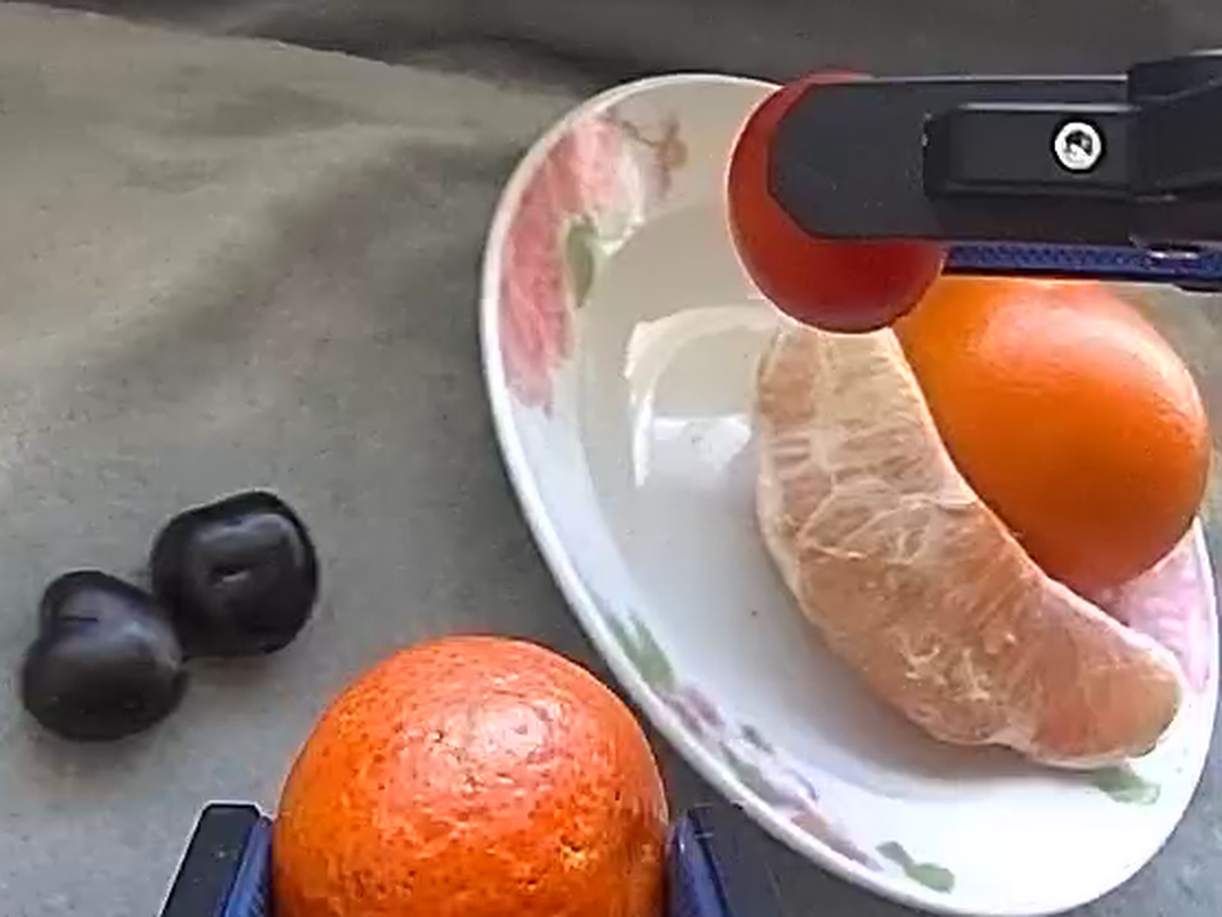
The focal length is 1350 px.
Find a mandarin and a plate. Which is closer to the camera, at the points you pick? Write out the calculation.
Mandarin: pixel (471, 865), depth ≈ 10.0 cm
Plate: pixel (568, 440), depth ≈ 22.3 cm
Compare the depths: 10.0 < 22.3
Closer: mandarin
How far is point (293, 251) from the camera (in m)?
0.239
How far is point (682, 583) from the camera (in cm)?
23.4
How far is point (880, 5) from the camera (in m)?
0.325
